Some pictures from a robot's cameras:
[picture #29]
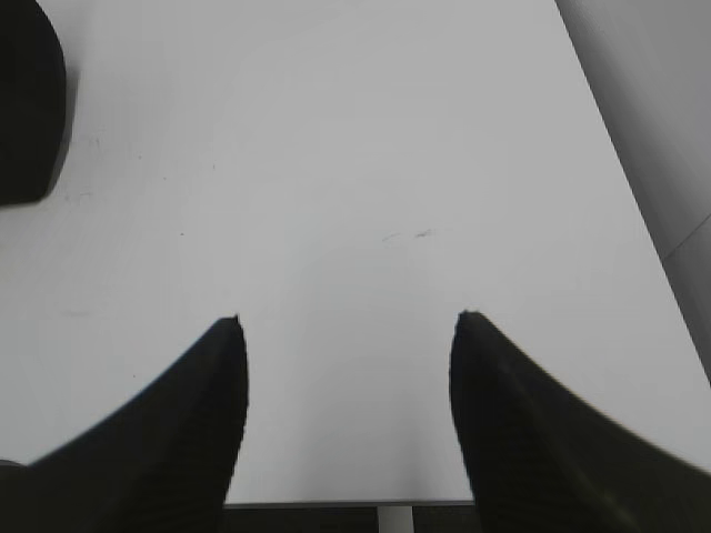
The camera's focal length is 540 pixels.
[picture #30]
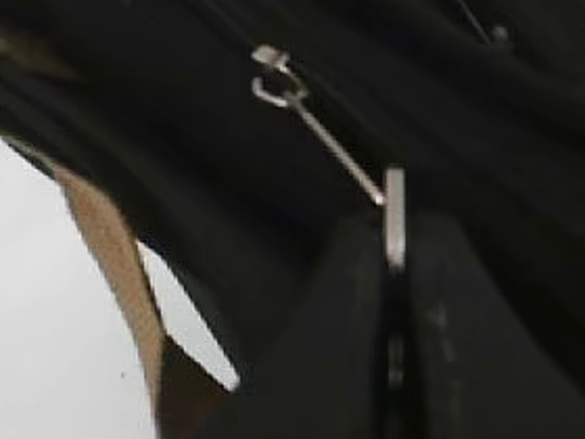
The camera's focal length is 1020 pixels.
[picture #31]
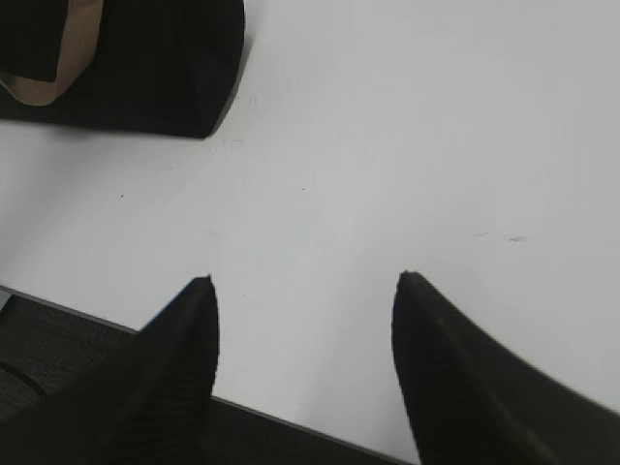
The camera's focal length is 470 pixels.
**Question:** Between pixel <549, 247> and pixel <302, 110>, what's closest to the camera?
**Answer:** pixel <549, 247>

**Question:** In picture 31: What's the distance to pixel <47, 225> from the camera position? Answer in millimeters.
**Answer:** approximately 389 mm

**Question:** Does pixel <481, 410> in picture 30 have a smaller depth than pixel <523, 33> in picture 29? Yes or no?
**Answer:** yes

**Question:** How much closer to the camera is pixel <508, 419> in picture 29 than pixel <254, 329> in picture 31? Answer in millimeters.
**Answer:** 253 mm

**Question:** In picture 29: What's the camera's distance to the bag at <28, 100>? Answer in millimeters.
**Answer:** approximately 370 mm

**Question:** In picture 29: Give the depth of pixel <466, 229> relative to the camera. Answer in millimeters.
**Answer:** approximately 402 mm

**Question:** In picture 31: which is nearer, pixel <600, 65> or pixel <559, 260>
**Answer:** pixel <559, 260>

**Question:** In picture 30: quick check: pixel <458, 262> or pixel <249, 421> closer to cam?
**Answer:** pixel <249, 421>

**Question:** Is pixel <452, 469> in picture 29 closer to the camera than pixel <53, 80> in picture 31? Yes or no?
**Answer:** yes

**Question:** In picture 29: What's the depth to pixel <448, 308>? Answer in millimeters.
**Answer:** approximately 368 mm

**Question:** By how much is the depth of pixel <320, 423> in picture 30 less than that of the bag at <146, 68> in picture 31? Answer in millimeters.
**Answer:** 308 mm

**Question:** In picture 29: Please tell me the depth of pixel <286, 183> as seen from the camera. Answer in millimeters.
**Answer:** approximately 417 mm

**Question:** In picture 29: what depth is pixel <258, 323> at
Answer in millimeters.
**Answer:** approximately 355 mm

